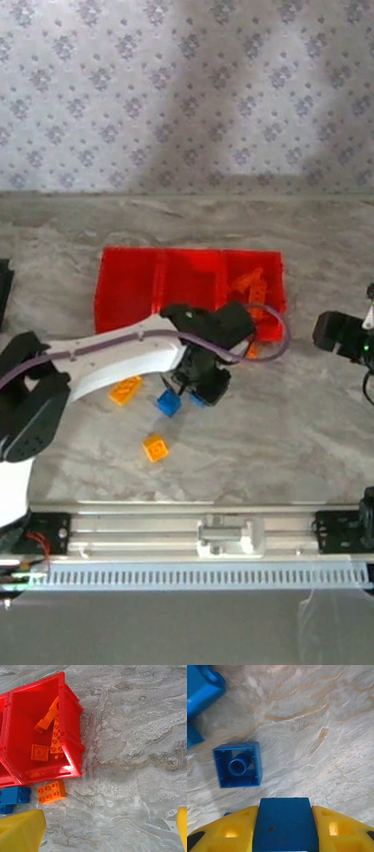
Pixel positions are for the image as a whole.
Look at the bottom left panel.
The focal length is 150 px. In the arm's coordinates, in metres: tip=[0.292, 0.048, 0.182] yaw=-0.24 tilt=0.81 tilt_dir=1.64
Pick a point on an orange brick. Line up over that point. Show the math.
Orange brick: at (52, 792)
Where the gripper would land: (141, 811)
Error right in the image ≈ -0.157 m
Error up in the image ≈ 0.034 m
Image right, in the arm's axes = (cos(yaw), sin(yaw)) = (cos(-0.24), sin(-0.24)) = (0.971, -0.238)
Image up, in the arm's axes = (-sin(yaw), cos(yaw)) = (0.238, 0.971)
Move = error right * image right + error up * image up = -0.157 * (0.971, -0.238) + 0.034 * (0.238, 0.971) = (-0.144, 0.070) m
New position = tip + move = (0.292, 0.048) + (-0.144, 0.070) = (0.148, 0.118) m
Length of the move = sqrt((-0.144)^2 + 0.070^2) = 0.160 m
Lined up before the move (within 0.02 m)? 0.160 >= 0.02, so no
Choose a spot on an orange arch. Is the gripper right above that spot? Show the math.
Orange arch: at (48, 715)
Where the gripper would land: (141, 811)
Error right in the image ≈ -0.172 m
Error up in the image ≈ 0.189 m
Image right, in the arm's axes = (cos(yaw), sin(yaw)) = (cos(-0.24), sin(-0.24)) = (0.971, -0.238)
Image up, in the arm's axes = (-sin(yaw), cos(yaw)) = (0.238, 0.971)
Move = error right * image right + error up * image up = -0.172 * (0.971, -0.238) + 0.189 * (0.238, 0.971) = (-0.122, 0.224) m
New position = tip + move = (0.292, 0.048) + (-0.122, 0.224) = (0.170, 0.272) m
Length of the move = sqrt((-0.122)^2 + 0.224^2) = 0.255 m
Lined up (within 0.02 m)? 0.255 >= 0.02, so no
